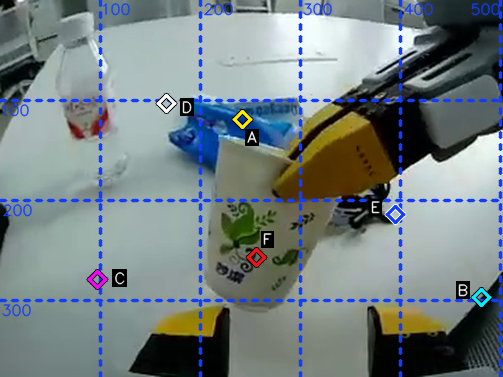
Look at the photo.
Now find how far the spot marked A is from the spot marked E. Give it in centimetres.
Looks like 19.6 centimeters.
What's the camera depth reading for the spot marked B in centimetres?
It's roughly 19.8 centimeters from the lens.
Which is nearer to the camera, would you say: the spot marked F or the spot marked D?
The spot marked F, I think.
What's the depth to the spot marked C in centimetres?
The depth is 21.1 centimeters.
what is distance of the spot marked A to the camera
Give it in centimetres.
That's 31.8 centimeters.
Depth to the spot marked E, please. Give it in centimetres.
Roughly 27.8 centimeters.
